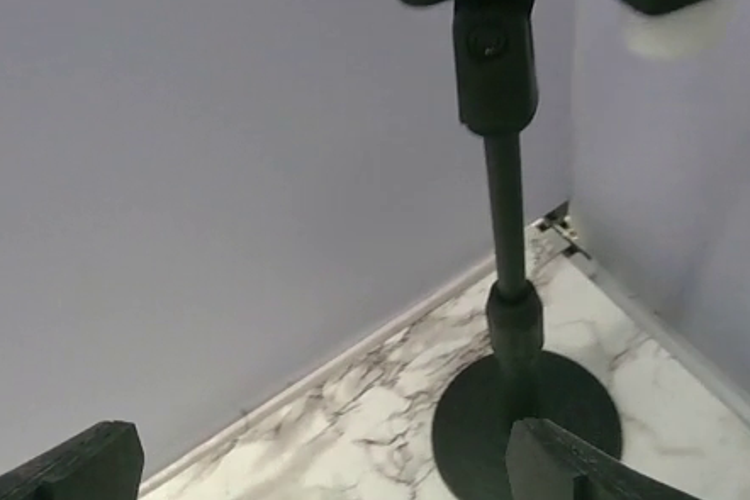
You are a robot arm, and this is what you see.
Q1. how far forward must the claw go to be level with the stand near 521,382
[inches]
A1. 4.7 in.

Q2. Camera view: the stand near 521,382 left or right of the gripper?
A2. Right.

